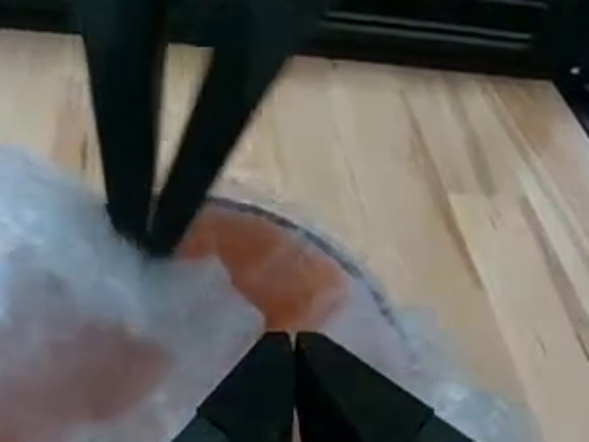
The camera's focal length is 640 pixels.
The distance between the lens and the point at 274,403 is 8 cm.
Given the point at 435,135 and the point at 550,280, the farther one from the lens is the point at 435,135.
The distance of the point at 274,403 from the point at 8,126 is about 26 cm.
